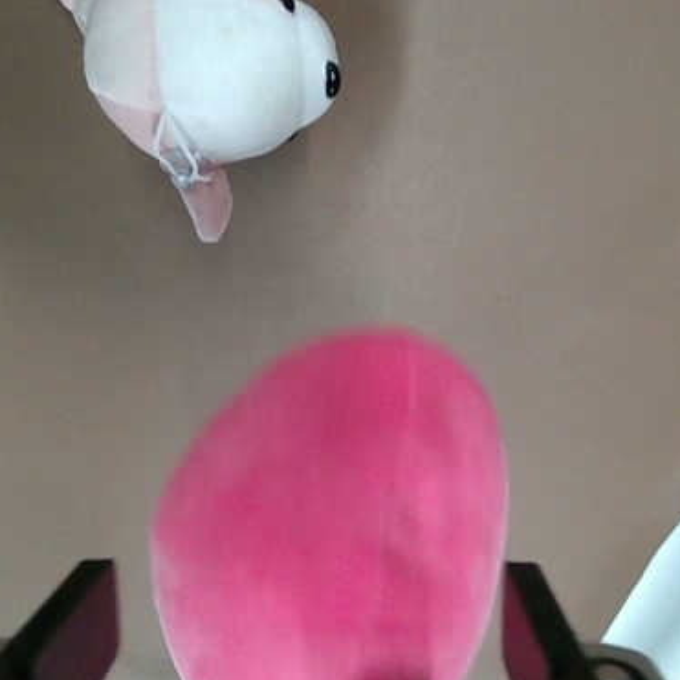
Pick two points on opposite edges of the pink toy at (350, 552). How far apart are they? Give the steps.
True size ≈ 10.0 cm
Opposite edges: (153, 552), (501, 552)
Size in the image = 501 - 153 = 348 px
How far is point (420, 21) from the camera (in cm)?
43.3
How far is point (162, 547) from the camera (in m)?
0.206
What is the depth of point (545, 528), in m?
0.792
